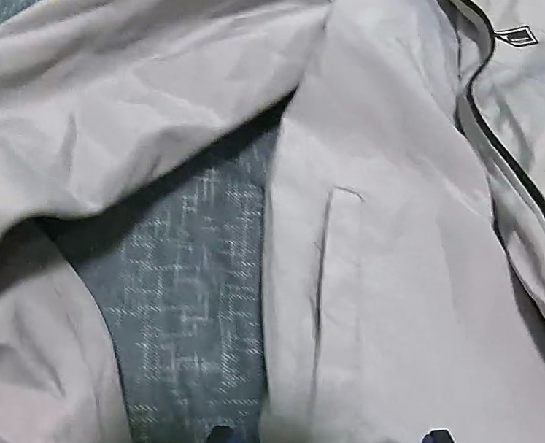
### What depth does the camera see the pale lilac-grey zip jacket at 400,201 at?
9in

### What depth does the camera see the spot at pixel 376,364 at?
7in

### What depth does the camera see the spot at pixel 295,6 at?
10in

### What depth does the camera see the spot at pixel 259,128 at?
10in

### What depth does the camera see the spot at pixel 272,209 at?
8in

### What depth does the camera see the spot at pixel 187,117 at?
8in

